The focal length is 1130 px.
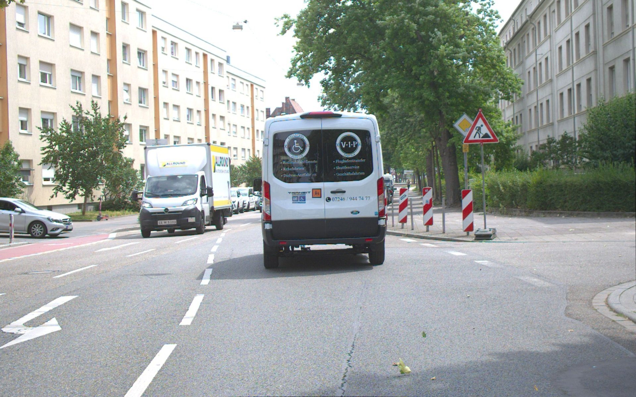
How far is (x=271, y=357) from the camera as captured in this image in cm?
960

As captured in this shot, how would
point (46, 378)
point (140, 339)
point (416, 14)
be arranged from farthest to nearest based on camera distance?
point (416, 14) > point (140, 339) > point (46, 378)

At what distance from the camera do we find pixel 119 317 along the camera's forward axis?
12635 millimetres

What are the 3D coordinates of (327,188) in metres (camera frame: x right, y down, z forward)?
(0.18, -0.09, 17.29)

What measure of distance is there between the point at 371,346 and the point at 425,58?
43493 millimetres

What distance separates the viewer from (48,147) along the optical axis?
62301 mm

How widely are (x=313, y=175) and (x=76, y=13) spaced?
52.6 metres

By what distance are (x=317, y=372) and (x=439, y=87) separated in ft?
146

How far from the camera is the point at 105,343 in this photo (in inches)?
414

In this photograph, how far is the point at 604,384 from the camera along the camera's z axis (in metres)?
8.28

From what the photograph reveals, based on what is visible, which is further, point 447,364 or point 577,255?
point 577,255

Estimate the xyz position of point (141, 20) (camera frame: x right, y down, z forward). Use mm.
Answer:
(-12247, -12238, 79981)

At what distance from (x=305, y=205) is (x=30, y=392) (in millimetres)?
9471

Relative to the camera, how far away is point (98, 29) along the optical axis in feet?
233

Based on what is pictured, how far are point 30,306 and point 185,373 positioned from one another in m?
5.66

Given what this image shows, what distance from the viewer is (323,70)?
58295 mm

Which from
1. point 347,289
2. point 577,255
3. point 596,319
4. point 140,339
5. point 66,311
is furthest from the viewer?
point 577,255

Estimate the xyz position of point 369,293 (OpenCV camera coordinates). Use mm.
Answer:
(683, 1254, 14401)

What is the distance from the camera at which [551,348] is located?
32.3 ft

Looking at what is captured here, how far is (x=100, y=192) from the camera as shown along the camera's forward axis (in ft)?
199

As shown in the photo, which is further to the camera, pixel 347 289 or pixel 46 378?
pixel 347 289

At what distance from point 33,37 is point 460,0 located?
2269cm
